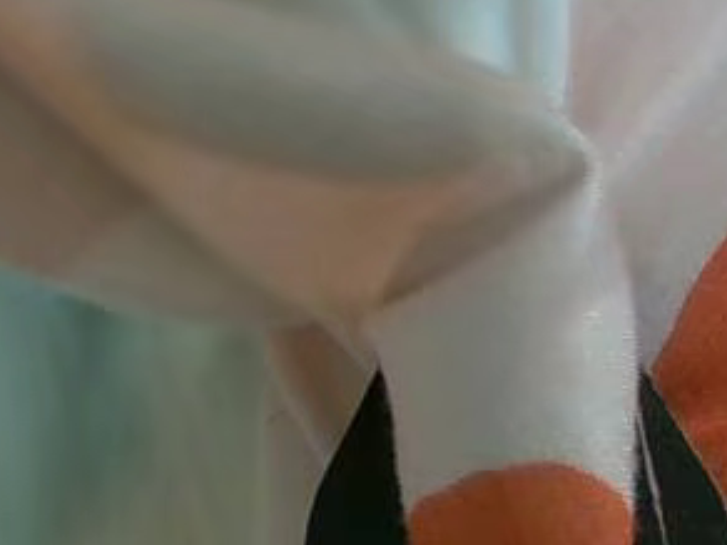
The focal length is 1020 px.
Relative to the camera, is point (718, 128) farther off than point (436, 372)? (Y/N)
Y

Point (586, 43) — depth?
It's 9.4 cm away.

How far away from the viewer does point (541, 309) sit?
Close to 6.8 cm.

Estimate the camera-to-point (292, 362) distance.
Maybe 8.3 cm.

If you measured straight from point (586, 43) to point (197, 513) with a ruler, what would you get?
The distance is about 8.1 cm.

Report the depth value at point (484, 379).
6.8 cm, roughly.

